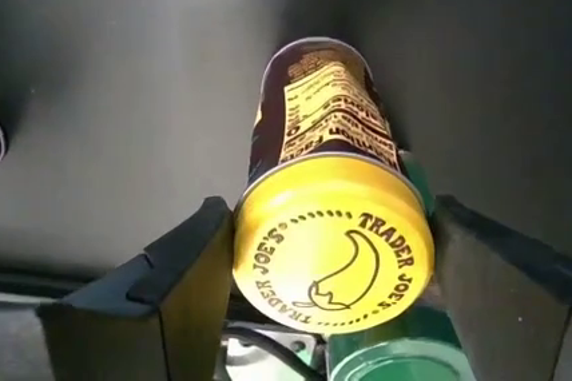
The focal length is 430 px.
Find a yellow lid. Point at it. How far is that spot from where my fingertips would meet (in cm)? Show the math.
Where the fingertips would meet: pixel (330, 220), depth ≈ 11.0 cm
Yellow lid: pixel (334, 247), depth ≈ 9.0 cm
Ahead = object depth − fingertip depth = 9.0 − 11.0 = -2.0 cm
Right of the fingertips ≈ -0.1 cm
Down from the fingertips ≈ 0.2 cm
Distance = √(ahead² + right² + down²) = √((-2.0)² + (-0.1)² + 0.2²) = 2.0 cm
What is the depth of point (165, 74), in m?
0.19
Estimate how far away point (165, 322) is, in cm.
6.0
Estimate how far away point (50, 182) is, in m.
0.23
